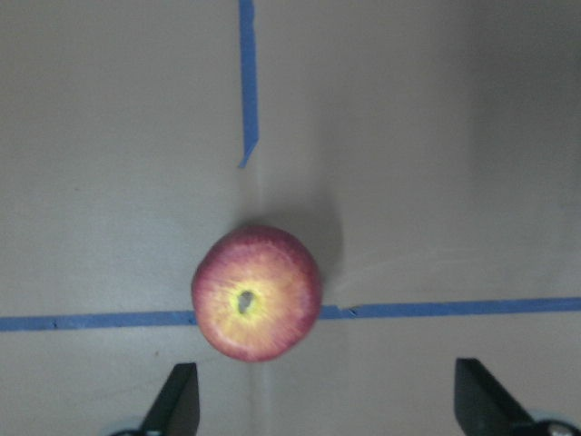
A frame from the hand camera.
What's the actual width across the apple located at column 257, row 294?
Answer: 7 cm
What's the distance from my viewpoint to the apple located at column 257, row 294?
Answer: 23 cm
